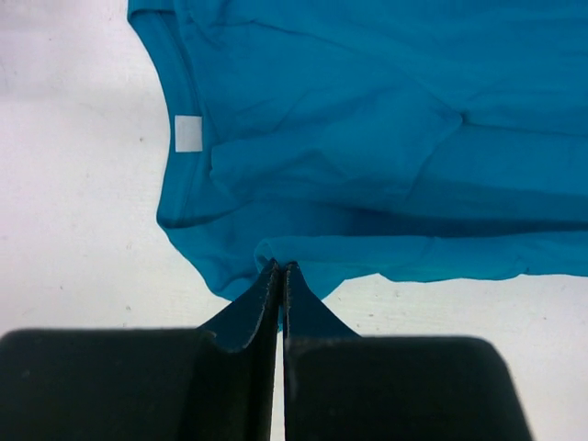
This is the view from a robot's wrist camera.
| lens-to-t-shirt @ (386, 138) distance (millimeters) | 254 |
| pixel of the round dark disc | not in frame |
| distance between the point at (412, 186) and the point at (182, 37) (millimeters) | 195 |
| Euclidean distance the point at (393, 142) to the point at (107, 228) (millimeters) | 241 |
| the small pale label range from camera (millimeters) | 263 |
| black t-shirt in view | no |
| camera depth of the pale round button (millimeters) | pale round button not found |
